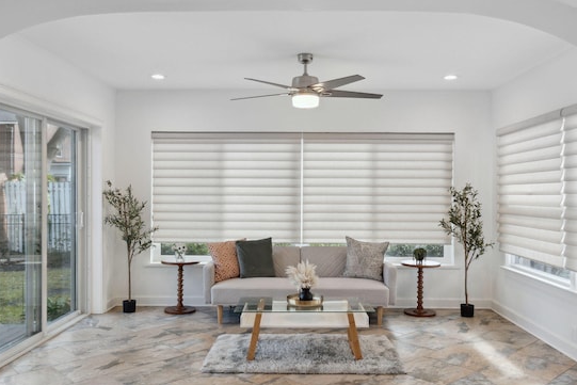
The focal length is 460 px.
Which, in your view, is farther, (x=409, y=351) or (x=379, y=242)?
(x=379, y=242)

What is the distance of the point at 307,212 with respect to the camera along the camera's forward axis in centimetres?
579

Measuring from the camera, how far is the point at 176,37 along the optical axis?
12.7 ft

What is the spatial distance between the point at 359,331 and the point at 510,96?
10.2ft

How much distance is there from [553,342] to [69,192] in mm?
5082

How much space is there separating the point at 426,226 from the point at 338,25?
3.09m

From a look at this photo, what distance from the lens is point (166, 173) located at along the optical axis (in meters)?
5.78

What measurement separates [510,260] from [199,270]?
146 inches

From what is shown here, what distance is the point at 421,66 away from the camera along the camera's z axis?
15.4ft

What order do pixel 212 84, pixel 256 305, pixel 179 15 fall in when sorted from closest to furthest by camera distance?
pixel 179 15, pixel 256 305, pixel 212 84

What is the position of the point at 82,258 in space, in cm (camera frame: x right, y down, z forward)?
(-238, 76, 521)

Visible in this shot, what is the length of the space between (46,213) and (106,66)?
1610mm

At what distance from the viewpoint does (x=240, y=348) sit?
407 centimetres

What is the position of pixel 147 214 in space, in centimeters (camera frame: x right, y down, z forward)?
(-178, 28, 573)

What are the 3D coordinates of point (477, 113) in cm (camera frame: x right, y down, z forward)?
(234, -98, 575)

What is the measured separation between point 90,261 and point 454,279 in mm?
4414

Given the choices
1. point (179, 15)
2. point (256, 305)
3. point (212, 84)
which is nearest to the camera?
point (179, 15)

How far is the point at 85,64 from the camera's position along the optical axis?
4625mm

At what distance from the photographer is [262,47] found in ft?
13.5

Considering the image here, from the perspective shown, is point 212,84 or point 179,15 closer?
point 179,15

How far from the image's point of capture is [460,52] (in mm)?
4269

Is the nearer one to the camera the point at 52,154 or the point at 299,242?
the point at 52,154

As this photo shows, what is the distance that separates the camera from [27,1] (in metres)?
2.03
